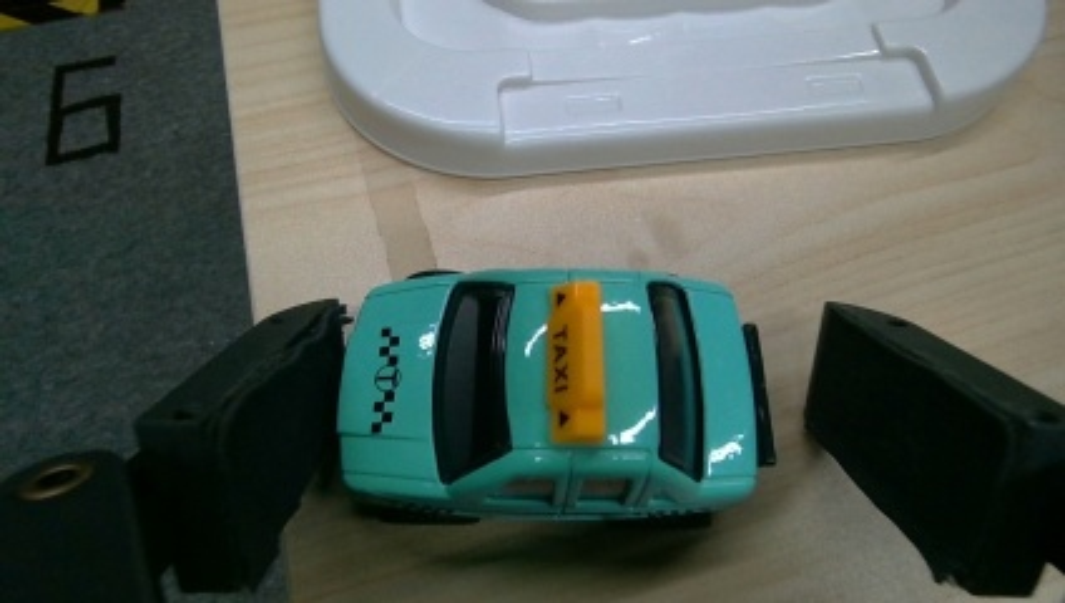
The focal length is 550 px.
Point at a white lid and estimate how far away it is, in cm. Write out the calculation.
Location: (679, 76)
Edges: (332, 89), (1000, 89)
Span in the image = 1000 - 332 = 668 px
Actual span ~ 14.5 cm
Distance from the camera = focal length * actual span / span in the image = 550 * 14.5 / 668 = 11.9 cm
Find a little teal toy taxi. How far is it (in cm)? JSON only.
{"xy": [553, 388], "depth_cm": 7.2}
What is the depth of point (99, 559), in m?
0.05
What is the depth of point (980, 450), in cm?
6.1
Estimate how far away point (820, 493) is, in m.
0.10
